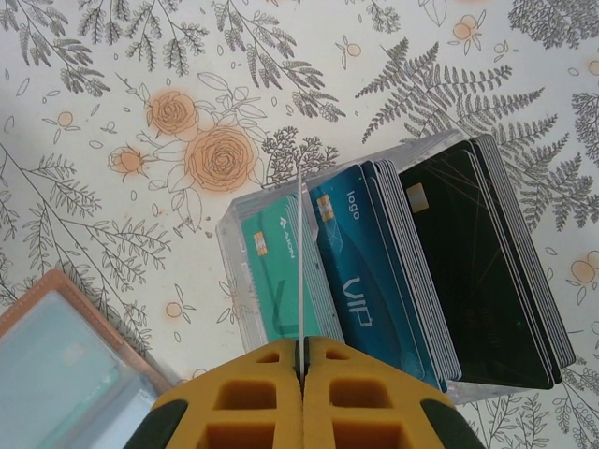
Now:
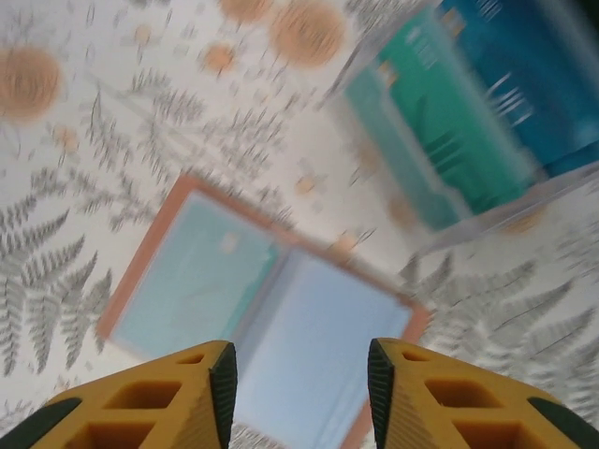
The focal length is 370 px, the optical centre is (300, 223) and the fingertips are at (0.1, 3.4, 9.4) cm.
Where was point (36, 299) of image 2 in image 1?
out of view
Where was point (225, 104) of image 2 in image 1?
[120, 208]
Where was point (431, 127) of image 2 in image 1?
[286, 311]
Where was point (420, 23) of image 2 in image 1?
[287, 217]
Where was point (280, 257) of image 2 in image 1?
[120, 383]
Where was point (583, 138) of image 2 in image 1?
[408, 370]
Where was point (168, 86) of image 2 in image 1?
[72, 176]
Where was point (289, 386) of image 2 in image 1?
out of view
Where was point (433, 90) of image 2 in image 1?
[292, 279]
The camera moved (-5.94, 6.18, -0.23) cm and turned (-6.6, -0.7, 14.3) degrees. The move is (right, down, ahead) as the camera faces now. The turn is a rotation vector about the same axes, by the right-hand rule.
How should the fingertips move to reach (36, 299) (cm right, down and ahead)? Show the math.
Match in image 1: out of view, so can't triangulate
Depth by eye ≈ 21.6 cm
Right of the camera ≈ -15.6 cm
Down from the camera ≈ 4.5 cm
From the fingertips = (right, down, depth) - fingertips = (-15.6, 4.5, 21.6) - (0.1, 3.4, 9.4) = (-15.7, 1.1, 12.2) cm
If I closed now, would that point be between the fingertips? no
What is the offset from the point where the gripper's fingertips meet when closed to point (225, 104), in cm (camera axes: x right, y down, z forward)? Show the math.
Match in image 1: (120, 208)
Lens distortion: small
Without the rotation = (120, 208) rotated by (6.6, 0.7, -14.3) degrees = (121, 210)
Disparity in y = 210 - 104 = 106 px
Pixels from centre = 210 - 223 = -13 px
Depth = (focal length * move down - pixels from centre * move ahead) / disparity = (370 * 6.18 - (-13) * (-0.23)) / 106 = (2286.6 - 2.99) / 106 = 2283.61 / 106 = 21.5 cm
Right of the camera = (x - centre x) * depth / focal length = (225 - 300) * 21.5 / 370 = -4.4 cm
Down from the camera = (y - centre y) * depth / focal length = (104 - 223) * 21.5 / 370 = -6.9 cm
From the fingertips = (right, down, depth) - fingertips = (-4.4, -6.9, 21.5) - (0.1, 3.4, 9.4) = (-4.5, -10.3, 12.1) cm
If I closed now, would that point be between the fingertips? no
